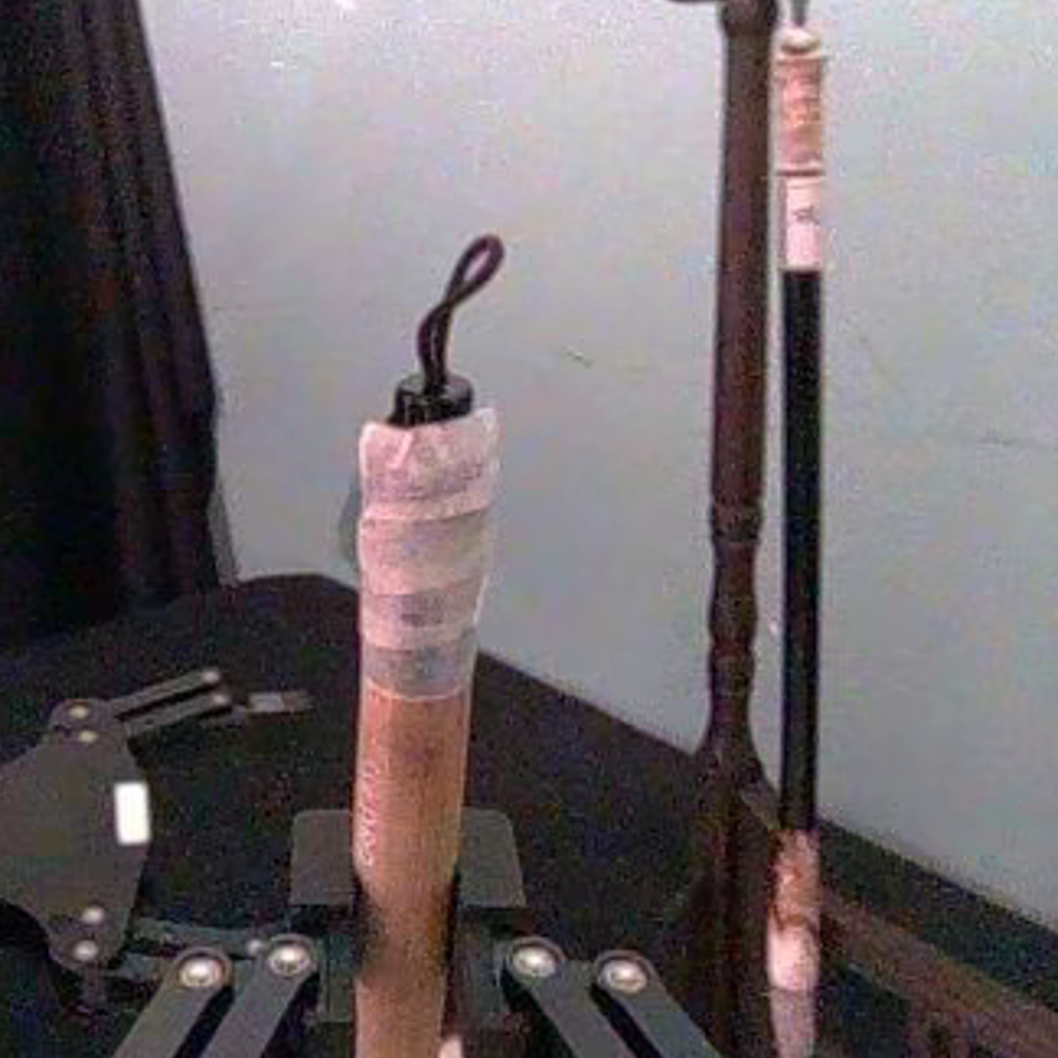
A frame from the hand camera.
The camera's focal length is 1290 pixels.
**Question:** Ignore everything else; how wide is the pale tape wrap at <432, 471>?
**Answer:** 12 mm.

